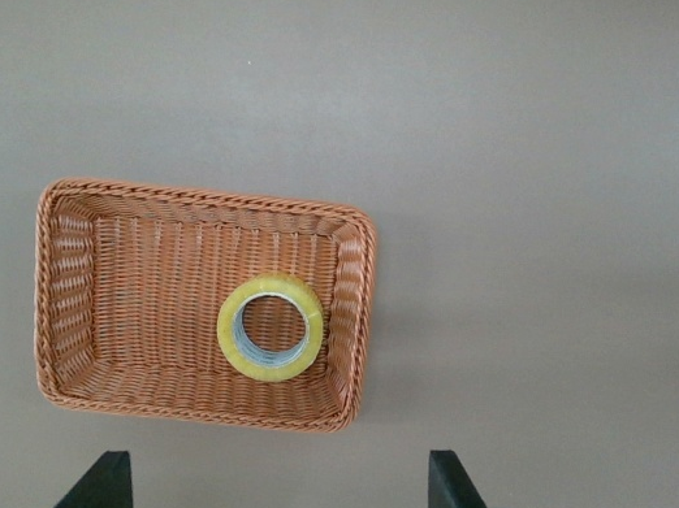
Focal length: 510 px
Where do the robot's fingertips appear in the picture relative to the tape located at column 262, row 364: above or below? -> below
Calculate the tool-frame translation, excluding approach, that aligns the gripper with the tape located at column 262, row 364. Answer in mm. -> 45 mm left; 68 mm down
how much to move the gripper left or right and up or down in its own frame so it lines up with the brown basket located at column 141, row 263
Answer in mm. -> 185 mm left; 37 mm up
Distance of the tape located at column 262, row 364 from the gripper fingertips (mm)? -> 373 mm
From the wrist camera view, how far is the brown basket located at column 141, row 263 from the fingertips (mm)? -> 448 mm
